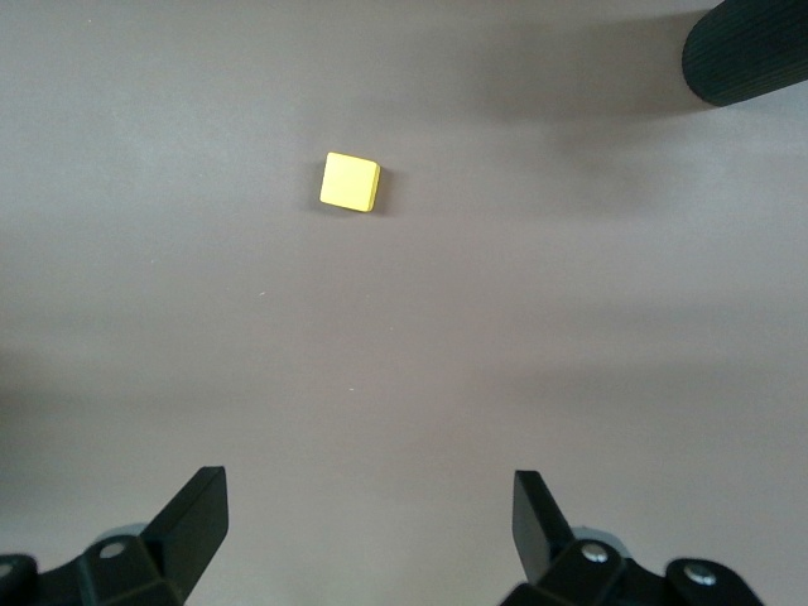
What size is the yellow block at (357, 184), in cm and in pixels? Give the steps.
Actual size ≈ 5.6 cm
Opposite edges: (322, 177), (377, 188)
Size in the image = √((377 - 322)² + (188 - 177)²) = 56 px
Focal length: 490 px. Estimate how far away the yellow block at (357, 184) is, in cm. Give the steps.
Depth = focal length · actual size / size in the image = 490 · 5.6 / 56 = 49.0 cm
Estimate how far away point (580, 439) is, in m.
0.591
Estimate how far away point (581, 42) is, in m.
0.499
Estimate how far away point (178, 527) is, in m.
0.117
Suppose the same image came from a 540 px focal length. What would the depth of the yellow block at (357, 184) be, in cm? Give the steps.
Depth = focal length · actual size / size in the image = 540 · 5.6 / 56 = 54.0 cm
